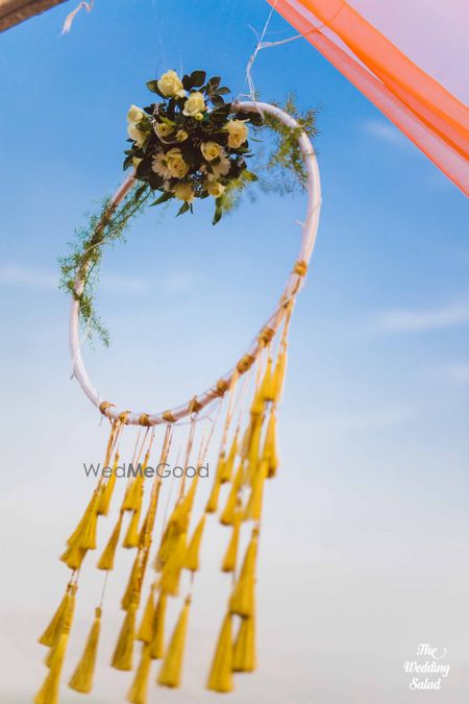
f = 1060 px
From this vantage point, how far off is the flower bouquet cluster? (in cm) 195 centimeters
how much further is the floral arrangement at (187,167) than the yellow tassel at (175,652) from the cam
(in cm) 50 centimeters
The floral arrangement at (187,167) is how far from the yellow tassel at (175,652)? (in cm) 90 centimeters
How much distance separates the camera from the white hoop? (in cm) 167 centimeters
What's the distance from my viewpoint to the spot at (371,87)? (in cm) 180 centimeters
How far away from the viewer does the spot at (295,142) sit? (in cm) 184 centimeters
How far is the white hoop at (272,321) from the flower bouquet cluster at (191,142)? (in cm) 46 centimeters
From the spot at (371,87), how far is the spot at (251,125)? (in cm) 26 centimeters
